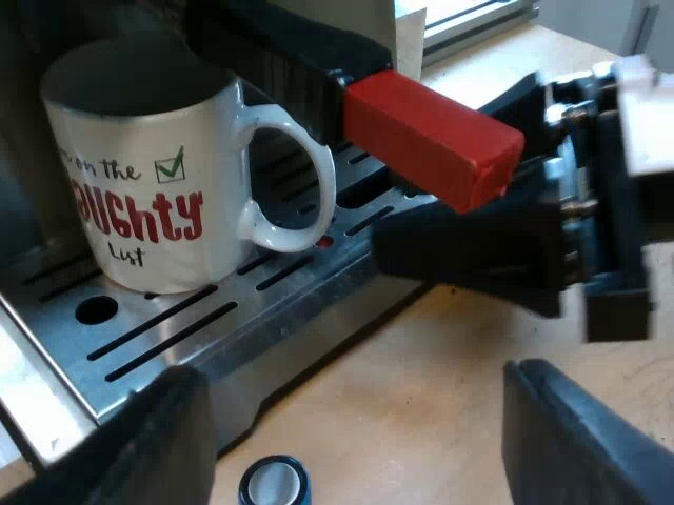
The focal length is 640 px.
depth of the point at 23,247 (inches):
12.6
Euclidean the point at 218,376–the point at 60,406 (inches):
2.5
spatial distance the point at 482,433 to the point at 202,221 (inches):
6.7
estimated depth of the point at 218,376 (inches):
10.9
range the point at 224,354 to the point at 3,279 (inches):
4.7
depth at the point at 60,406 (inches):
10.3
